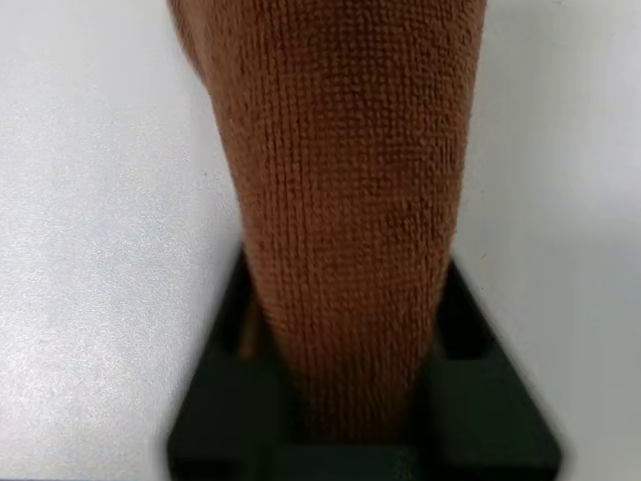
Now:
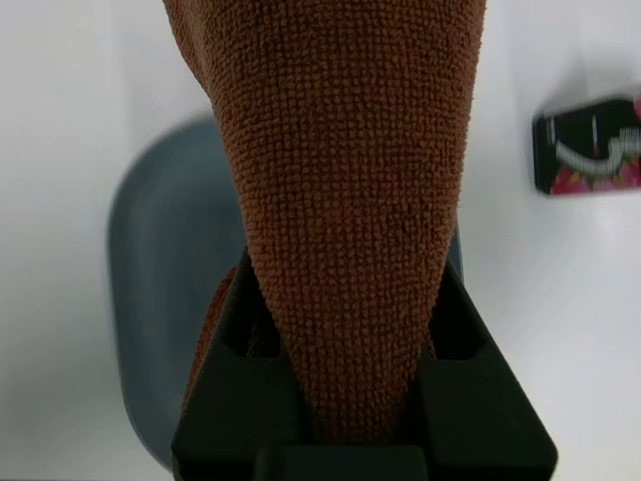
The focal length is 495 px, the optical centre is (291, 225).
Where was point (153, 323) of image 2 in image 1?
out of view
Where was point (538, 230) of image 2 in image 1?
out of view
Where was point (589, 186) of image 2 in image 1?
out of view
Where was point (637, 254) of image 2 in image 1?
out of view
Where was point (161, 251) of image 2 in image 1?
out of view
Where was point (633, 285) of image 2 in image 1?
out of view
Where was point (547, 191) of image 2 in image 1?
out of view
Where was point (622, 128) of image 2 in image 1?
out of view
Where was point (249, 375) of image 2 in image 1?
on the gripper
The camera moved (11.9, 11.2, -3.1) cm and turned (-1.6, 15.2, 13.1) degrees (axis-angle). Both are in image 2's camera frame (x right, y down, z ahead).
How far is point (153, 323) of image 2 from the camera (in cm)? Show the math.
Same point in image 1: out of view, so can't triangulate
Depth ~ 19.1 cm
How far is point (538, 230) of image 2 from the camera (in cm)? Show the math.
Same point in image 1: out of view, so can't triangulate
Depth ~ 25.8 cm
